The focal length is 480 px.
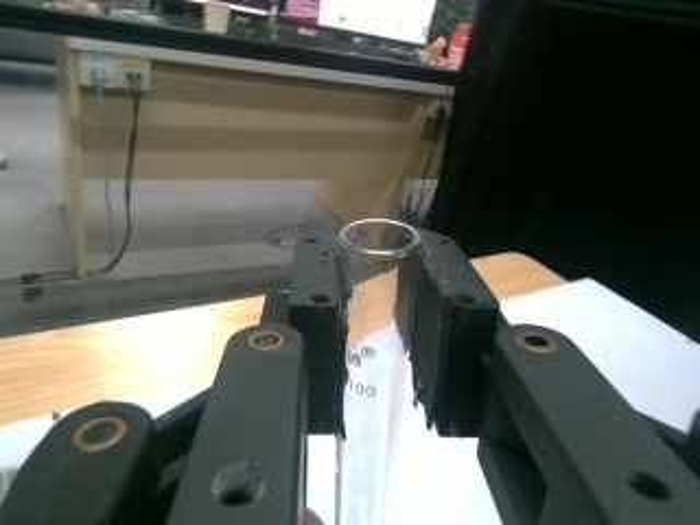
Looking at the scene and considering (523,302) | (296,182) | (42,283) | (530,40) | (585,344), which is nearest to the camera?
(585,344)

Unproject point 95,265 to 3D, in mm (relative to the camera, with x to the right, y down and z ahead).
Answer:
(-858, 11, 1548)

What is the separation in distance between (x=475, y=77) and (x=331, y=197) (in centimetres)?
103.6

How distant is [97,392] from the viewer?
0.316 metres

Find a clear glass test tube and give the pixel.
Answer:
(370,370)

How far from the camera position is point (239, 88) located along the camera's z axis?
1.428 meters

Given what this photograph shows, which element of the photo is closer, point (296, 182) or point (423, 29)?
point (423, 29)

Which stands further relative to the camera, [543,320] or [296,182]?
[296,182]

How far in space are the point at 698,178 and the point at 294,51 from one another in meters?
0.980

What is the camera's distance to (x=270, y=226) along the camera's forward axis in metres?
2.079

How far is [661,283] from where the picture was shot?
1.133 metres

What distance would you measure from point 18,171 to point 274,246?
3.986 ft

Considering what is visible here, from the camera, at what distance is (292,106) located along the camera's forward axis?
1.547 m

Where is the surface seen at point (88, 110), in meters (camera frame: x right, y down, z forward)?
(-0.708, -0.412, 1.241)

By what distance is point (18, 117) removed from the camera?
8.633 ft

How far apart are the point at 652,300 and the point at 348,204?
129.8 cm

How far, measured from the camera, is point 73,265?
1524 mm

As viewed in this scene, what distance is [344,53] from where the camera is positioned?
1.228 m
